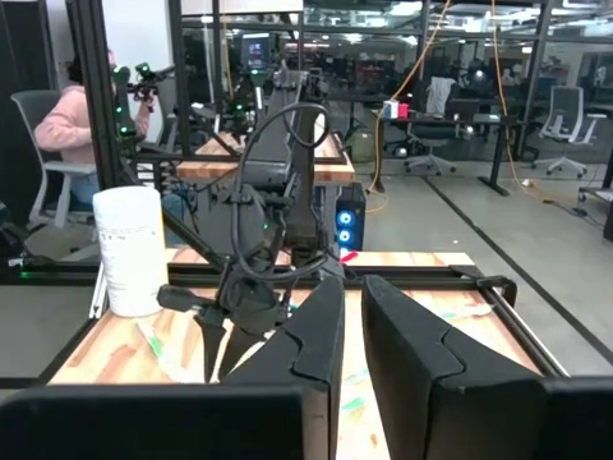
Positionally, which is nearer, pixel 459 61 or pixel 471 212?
pixel 471 212

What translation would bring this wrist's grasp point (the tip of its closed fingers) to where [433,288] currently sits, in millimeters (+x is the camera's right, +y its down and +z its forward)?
(247, 101, 738)

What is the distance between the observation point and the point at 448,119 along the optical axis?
12.828 ft

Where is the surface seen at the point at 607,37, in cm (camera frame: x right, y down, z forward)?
(302.1, -193.0, 404.7)

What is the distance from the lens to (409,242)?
2.978 metres

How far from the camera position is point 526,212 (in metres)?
3.643

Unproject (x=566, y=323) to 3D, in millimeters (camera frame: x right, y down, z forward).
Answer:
(1312, 473, 2054)

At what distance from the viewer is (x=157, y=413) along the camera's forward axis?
0.119ft

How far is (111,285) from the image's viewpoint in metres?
0.724

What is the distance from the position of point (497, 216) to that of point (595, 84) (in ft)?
6.965

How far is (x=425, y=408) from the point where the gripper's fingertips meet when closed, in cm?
4.3

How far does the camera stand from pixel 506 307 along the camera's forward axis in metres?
0.764

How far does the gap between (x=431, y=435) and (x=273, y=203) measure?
0.413m

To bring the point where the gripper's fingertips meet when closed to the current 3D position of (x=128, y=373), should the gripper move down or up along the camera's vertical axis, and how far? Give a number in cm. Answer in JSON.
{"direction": "down", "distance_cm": 19.0}

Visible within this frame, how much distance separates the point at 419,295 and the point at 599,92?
473.4 cm

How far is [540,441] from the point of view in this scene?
0.038m

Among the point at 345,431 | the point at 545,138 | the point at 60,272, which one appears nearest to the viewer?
the point at 345,431

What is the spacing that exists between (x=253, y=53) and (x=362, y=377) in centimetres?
277.4

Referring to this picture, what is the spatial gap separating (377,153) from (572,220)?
1902 mm

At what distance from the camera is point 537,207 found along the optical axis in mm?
3766

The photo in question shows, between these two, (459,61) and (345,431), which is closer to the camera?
(345,431)

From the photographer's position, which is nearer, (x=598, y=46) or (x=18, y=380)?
(x=18, y=380)

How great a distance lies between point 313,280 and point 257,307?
1.314 feet

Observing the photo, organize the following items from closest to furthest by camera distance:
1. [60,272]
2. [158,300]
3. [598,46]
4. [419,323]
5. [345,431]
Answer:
1. [419,323]
2. [158,300]
3. [345,431]
4. [60,272]
5. [598,46]

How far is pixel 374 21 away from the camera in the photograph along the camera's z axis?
4104mm

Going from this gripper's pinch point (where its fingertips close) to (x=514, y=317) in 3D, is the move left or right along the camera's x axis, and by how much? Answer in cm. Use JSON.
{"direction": "right", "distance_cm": 35.8}

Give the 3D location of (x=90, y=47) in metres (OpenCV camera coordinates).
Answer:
(-0.353, -0.297, 0.681)
